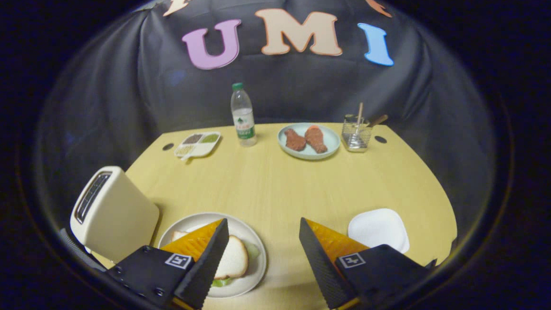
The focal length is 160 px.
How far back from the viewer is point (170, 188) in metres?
0.353

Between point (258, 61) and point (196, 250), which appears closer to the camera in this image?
point (196, 250)

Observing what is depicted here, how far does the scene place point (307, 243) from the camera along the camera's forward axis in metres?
0.109

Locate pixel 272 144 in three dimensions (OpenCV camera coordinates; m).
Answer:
(-0.011, -0.041, 0.539)

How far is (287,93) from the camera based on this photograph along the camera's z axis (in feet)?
2.183

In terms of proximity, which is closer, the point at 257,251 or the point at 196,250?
the point at 196,250

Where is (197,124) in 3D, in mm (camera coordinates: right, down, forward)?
(-423, -197, 759)

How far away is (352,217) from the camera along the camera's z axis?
27.0cm

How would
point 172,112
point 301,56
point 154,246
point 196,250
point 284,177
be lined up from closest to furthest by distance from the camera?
point 196,250 → point 154,246 → point 284,177 → point 301,56 → point 172,112

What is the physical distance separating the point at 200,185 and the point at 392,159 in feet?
2.015

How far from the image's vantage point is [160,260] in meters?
0.048

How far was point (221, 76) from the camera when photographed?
0.603 m

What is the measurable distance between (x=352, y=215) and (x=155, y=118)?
3.350 ft

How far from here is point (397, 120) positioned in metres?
0.680

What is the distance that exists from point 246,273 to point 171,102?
88.1 cm

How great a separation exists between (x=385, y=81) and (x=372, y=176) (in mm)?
606

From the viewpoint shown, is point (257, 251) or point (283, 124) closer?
point (257, 251)

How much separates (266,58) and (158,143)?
678 millimetres

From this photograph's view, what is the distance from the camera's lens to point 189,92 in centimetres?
63.8

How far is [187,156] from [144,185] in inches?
7.45

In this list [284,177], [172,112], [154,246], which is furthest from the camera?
[172,112]

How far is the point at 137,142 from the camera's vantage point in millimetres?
585

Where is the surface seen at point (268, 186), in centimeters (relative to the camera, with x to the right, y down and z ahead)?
(-1.7, 8.6, 36.4)
